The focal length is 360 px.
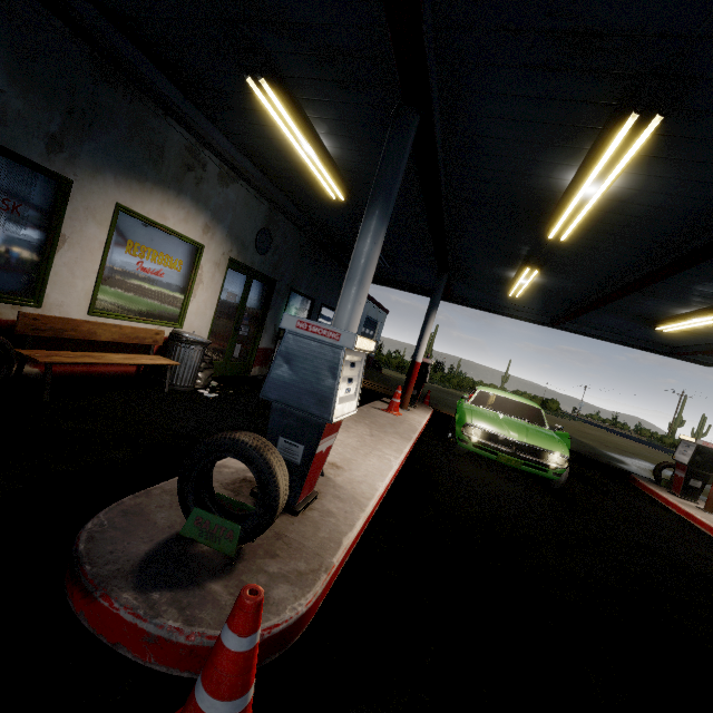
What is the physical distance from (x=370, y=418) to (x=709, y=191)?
19.2ft

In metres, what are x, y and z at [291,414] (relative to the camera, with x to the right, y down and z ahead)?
(-0.52, 0.47, 2.86)

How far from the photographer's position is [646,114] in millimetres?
2980

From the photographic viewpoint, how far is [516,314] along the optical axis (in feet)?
41.5

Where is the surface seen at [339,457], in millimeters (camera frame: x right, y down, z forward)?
(-219, 1276, 4512)

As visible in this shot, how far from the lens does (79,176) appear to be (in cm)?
432

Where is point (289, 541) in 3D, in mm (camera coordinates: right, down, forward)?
(-472, 1300, 2498)

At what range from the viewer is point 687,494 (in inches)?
345

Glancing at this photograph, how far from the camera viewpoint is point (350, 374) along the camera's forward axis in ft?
9.83

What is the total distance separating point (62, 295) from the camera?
4531mm

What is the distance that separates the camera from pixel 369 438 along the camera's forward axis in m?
5.83

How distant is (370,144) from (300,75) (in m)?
1.27

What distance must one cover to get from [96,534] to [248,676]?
4.38 ft

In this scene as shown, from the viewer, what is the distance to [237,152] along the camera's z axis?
6.30 meters

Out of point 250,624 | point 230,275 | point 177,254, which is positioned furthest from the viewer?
point 230,275

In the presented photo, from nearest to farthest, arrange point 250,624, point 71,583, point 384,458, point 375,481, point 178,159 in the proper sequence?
point 250,624, point 71,583, point 375,481, point 384,458, point 178,159

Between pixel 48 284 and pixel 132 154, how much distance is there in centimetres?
205

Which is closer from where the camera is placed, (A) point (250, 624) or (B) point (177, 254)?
(A) point (250, 624)

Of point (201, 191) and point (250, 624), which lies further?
point (201, 191)

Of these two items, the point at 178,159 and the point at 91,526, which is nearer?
the point at 91,526

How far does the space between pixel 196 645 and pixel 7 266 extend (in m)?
4.56

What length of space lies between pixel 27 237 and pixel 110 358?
5.44ft

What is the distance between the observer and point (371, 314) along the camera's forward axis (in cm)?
2156
